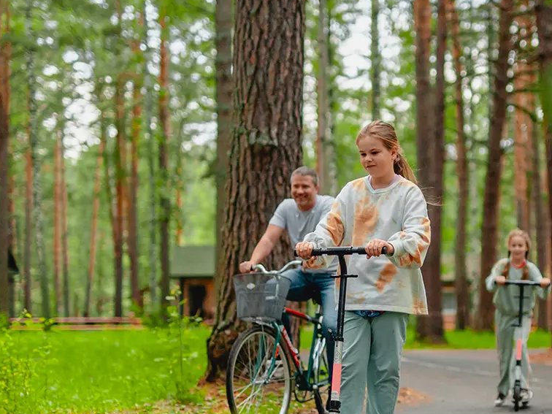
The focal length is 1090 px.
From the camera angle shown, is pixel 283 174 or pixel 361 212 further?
pixel 283 174

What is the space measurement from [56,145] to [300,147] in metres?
38.7

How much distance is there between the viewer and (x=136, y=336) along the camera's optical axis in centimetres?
2392

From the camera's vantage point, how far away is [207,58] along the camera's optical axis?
36434mm

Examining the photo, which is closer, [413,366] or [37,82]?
[413,366]

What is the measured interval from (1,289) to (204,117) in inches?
466

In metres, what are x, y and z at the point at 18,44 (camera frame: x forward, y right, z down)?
(30.91, -7.02, -4.47)

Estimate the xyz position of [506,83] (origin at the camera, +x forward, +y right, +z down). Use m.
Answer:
(22.09, 4.71, -2.53)

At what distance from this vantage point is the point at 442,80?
25379 millimetres

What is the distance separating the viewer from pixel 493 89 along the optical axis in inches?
1094

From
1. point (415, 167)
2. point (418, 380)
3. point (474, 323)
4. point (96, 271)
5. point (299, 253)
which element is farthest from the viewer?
point (96, 271)

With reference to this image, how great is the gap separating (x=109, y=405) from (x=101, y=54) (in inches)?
1026

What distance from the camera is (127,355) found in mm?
15774

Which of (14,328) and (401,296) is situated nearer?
(401,296)

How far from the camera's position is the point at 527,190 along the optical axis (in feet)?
123

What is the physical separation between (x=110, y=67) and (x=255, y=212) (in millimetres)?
24368

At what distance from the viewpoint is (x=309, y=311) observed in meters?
27.5

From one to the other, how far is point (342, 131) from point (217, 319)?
34.8m

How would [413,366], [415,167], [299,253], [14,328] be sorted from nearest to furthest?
[299,253], [14,328], [413,366], [415,167]

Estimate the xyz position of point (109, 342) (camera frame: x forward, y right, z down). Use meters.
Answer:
(20.95, -3.09, 2.55)

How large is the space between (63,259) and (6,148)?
20519mm

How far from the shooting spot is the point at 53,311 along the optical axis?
55109 mm

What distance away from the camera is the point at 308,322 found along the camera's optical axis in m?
8.13
